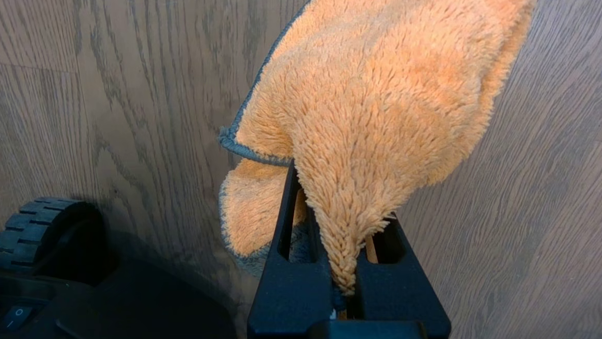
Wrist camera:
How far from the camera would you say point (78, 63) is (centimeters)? 40.3 centimeters
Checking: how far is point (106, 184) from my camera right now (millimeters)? 473 millimeters
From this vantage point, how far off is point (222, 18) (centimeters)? 37.0 centimeters
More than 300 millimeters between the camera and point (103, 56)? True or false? true
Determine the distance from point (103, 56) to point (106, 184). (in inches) 7.0 inches
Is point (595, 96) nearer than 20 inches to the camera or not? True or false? true
